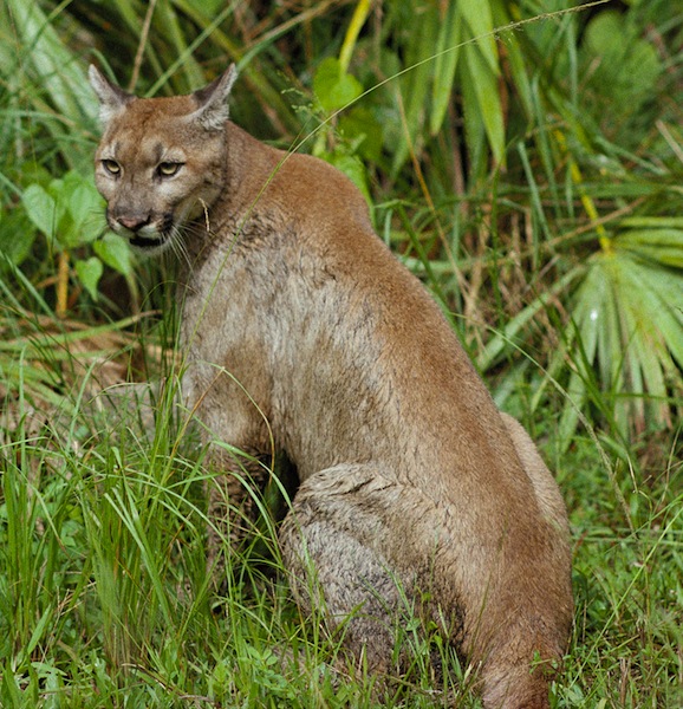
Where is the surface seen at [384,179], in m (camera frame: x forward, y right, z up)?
(16.97, 0.33, 1.35)

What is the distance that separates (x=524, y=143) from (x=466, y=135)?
656mm

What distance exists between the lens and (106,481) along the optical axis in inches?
351

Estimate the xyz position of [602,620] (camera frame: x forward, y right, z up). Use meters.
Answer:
(9.70, 1.15, -1.17)

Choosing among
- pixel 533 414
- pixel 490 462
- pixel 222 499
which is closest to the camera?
pixel 490 462

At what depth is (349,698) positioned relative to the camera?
816 centimetres

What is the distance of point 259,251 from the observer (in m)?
10.6

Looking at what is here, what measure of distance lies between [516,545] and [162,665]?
146cm

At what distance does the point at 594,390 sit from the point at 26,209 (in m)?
3.72

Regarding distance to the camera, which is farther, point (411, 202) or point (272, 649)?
point (411, 202)

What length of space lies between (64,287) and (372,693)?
21.3 ft

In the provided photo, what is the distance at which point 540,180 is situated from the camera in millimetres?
16094

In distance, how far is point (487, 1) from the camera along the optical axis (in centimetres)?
1419

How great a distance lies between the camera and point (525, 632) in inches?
331

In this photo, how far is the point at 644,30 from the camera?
18812mm

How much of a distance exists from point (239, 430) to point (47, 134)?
5.55 meters

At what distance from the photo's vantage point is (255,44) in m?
16.8

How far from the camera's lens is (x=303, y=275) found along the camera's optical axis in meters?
10.3

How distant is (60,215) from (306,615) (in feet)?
13.7

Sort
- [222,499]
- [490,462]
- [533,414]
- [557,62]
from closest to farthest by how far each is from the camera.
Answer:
[490,462], [222,499], [533,414], [557,62]

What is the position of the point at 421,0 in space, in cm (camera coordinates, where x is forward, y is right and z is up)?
(1541, 56, 248)

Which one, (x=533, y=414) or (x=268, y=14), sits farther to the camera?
(x=268, y=14)
